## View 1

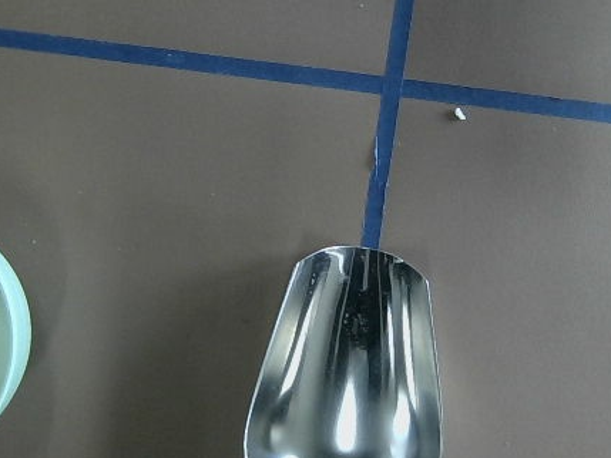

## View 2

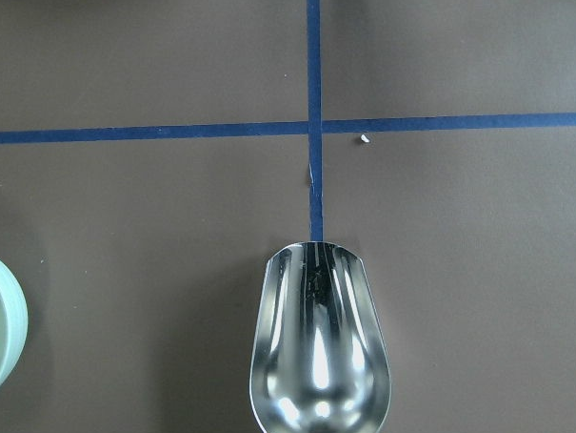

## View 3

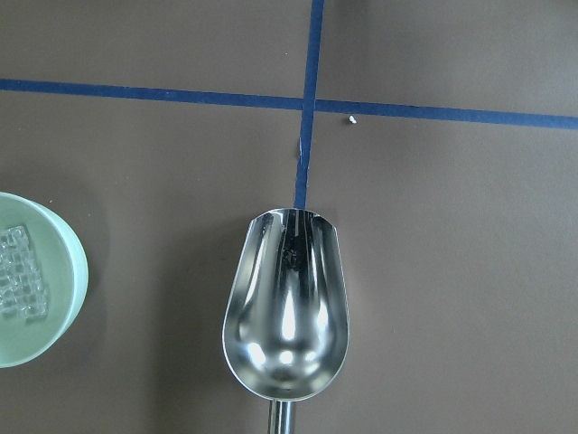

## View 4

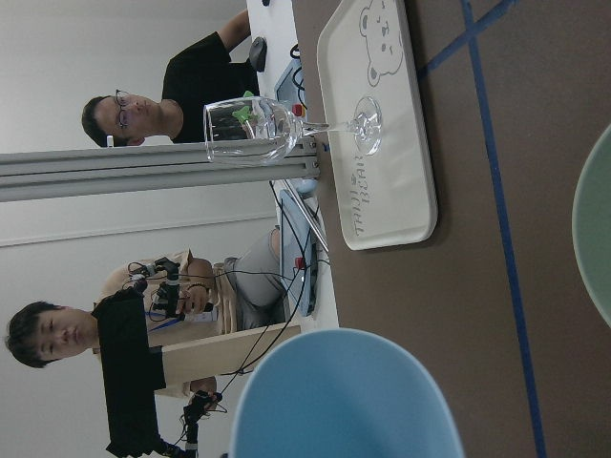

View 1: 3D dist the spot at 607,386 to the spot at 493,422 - 64 mm
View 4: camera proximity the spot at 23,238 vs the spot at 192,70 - the spot at 192,70
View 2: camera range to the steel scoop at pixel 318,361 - 312 mm
